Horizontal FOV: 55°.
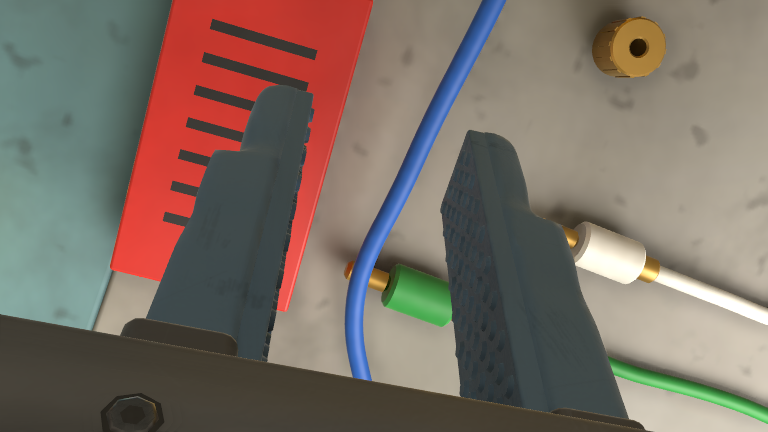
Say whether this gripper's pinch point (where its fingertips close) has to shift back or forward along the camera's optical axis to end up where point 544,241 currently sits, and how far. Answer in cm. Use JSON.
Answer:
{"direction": "back", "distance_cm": 3.3}

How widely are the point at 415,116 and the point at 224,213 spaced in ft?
0.515

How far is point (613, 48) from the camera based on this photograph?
23.9 cm

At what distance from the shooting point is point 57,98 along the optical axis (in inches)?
9.47

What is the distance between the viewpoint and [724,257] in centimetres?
27.5

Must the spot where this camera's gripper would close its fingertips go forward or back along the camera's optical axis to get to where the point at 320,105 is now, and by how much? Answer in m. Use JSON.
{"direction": "forward", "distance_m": 0.072}

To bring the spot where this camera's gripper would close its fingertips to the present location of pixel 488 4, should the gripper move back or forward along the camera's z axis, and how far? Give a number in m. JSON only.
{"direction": "forward", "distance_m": 0.043}

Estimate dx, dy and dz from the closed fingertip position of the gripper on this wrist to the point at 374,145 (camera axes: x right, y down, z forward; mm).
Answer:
(-3, -11, 102)

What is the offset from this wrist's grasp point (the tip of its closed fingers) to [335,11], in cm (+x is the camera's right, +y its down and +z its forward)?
(-1.4, -4.8, 6.7)

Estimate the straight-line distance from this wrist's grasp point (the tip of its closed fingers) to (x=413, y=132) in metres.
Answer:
0.104

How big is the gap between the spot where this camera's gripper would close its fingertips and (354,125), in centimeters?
10.2

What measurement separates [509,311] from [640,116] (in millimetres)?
182

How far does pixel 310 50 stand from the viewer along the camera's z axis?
0.220 m

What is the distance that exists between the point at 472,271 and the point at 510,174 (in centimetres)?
2.4

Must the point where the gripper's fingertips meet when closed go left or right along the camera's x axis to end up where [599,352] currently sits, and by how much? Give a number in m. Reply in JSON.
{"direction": "right", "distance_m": 0.030}

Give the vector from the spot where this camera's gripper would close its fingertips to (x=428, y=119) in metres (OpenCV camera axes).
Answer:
(0.013, -0.014, 0.055)

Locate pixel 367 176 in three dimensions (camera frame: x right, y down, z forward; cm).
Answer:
(-0.6, -1.4, 25.6)

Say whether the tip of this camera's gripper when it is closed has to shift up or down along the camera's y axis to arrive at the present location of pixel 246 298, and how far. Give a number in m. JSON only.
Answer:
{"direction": "down", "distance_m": 0.024}

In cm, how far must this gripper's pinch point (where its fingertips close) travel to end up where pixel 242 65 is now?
8.5

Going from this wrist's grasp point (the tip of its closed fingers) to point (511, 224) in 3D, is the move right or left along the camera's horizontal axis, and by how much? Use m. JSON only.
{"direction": "right", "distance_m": 0.022}
